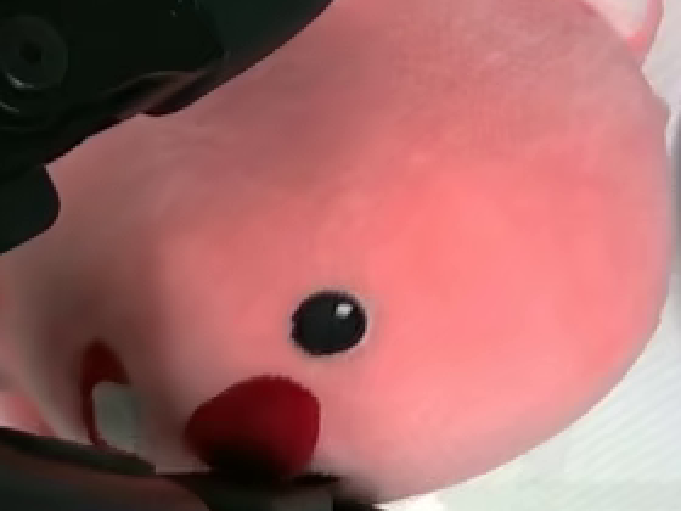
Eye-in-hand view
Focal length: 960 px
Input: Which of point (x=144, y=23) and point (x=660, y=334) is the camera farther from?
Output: point (x=660, y=334)
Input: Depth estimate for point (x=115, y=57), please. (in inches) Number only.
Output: 3.5
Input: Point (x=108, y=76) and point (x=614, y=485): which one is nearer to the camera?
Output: point (x=108, y=76)
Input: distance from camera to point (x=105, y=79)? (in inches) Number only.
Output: 3.4
